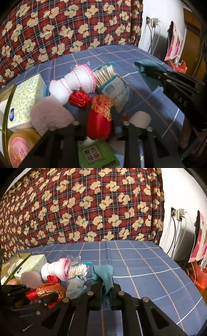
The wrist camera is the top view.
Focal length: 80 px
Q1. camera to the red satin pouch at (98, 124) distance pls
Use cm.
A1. 7.7 cm.

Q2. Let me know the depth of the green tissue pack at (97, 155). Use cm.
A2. 7.2 cm.

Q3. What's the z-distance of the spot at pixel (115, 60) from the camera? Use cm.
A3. 30.0 cm.

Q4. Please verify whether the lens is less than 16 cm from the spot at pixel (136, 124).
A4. Yes.

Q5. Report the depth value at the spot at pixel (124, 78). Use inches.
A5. 8.5 in.

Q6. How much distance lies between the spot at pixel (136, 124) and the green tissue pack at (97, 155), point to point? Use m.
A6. 0.070 m.

